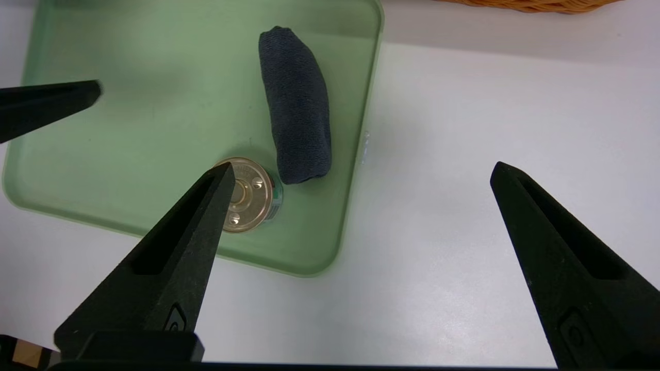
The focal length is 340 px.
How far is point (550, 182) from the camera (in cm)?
27.9
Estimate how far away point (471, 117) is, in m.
0.294
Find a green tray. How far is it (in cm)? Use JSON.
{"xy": [104, 168], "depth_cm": 35.2}
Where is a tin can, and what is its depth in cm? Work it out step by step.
Position in the image: (258, 195)
Endpoints: (246, 158), (255, 227)
Size in the image = √((255 − 246)² + (227 − 158)²) = 70 px
Actual size ≈ 6.0 cm
Distance = focal length × actual size / size in the image = 340 × 6.0 / 70 = 29.1 cm
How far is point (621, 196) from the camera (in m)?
0.269
